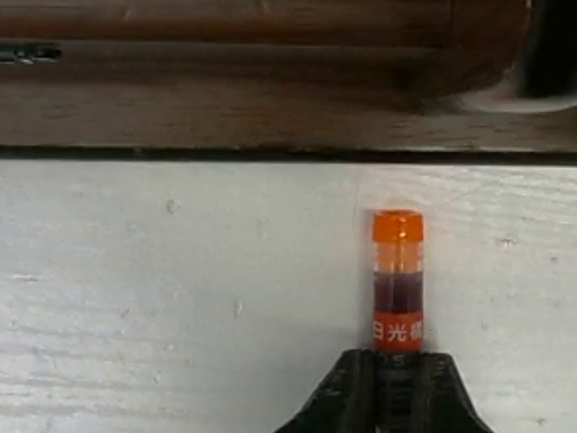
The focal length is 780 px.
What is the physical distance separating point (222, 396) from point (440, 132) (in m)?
0.065

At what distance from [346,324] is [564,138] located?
2.09 inches

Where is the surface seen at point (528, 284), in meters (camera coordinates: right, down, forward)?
(0.046, 0.013, 0.146)

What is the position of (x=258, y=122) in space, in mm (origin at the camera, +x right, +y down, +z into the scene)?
(-4, -14, 127)

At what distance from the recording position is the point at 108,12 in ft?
0.287

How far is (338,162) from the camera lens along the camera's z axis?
144mm

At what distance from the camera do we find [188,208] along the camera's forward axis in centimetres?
14.6

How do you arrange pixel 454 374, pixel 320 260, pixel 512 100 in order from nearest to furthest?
pixel 512 100 → pixel 454 374 → pixel 320 260

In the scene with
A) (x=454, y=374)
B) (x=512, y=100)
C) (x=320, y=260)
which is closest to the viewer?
(x=512, y=100)

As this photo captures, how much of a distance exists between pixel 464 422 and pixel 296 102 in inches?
2.21

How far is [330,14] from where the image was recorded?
0.086 metres

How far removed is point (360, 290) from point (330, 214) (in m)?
0.015

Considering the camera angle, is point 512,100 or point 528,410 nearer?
point 512,100

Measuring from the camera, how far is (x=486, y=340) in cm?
14.8

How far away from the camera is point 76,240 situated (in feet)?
0.484

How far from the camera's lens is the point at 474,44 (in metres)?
0.073

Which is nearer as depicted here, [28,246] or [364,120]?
[364,120]

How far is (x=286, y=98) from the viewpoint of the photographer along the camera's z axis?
0.413 feet

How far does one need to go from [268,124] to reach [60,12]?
0.045m

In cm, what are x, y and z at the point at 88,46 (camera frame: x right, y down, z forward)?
(-2.6, -2.3, 11.4)

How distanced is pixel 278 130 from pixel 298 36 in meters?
0.040

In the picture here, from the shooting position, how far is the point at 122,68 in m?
0.124
